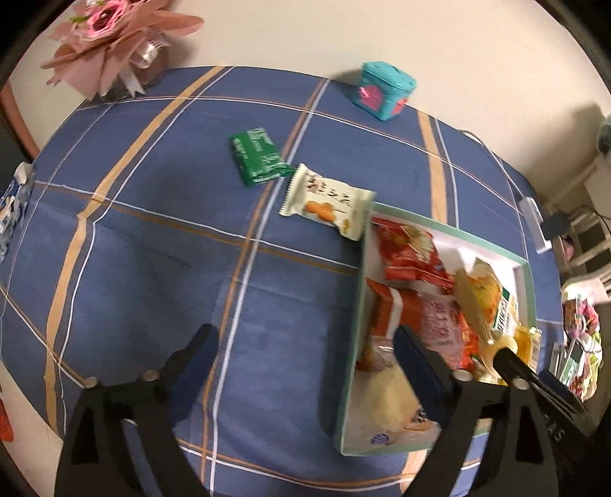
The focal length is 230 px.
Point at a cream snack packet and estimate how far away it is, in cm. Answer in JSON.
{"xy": [325, 200], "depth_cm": 22.3}
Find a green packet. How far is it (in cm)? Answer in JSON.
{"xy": [259, 161], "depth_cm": 22.6}
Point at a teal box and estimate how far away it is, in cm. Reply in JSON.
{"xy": [385, 88], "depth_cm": 26.7}
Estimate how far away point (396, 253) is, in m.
0.196
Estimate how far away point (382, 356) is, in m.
0.166
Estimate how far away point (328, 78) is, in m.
0.359
